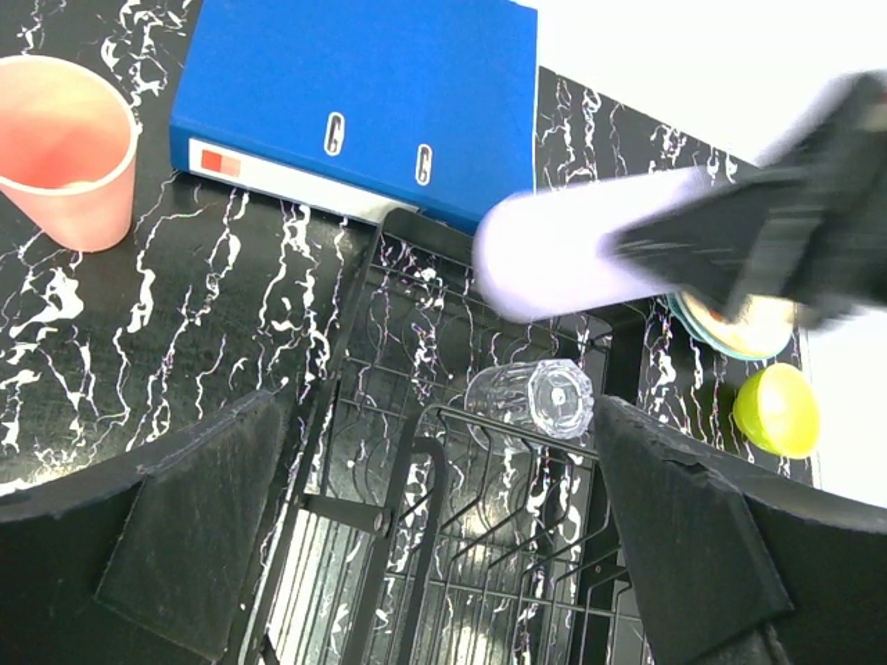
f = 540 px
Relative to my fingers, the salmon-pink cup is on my left.
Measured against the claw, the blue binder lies left.
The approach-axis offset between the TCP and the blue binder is 35.8 centimetres.
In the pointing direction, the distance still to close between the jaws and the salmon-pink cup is 26.2 centimetres.
